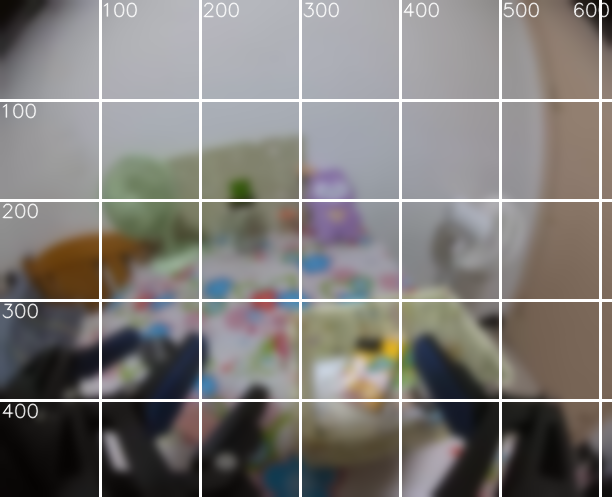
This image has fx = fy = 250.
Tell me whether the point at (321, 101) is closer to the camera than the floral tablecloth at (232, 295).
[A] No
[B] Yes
[A]
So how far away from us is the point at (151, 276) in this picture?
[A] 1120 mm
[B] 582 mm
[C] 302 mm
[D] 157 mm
[B]
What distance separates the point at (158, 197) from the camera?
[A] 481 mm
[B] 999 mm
[A]
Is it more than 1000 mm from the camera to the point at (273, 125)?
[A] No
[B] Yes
[A]
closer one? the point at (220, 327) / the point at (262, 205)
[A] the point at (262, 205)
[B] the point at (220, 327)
[B]
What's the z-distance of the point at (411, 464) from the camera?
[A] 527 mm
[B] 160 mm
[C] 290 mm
[B]
